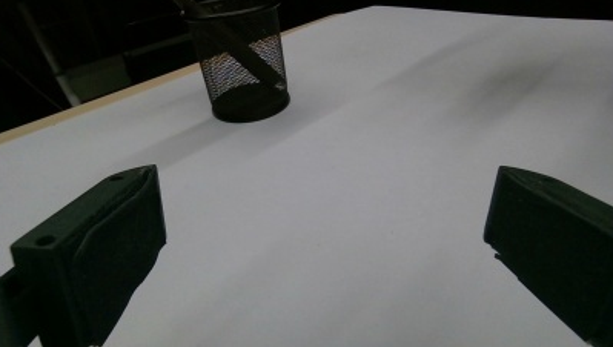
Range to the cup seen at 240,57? Estimated at 0.291m.
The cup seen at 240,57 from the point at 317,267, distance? I get 0.200m.
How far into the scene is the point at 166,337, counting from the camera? I'd estimate 0.155m.
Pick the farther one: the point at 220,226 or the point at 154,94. The point at 154,94, I'd say.
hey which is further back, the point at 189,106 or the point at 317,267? The point at 189,106 is further away.
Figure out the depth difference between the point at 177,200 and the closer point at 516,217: Just about 0.158m.
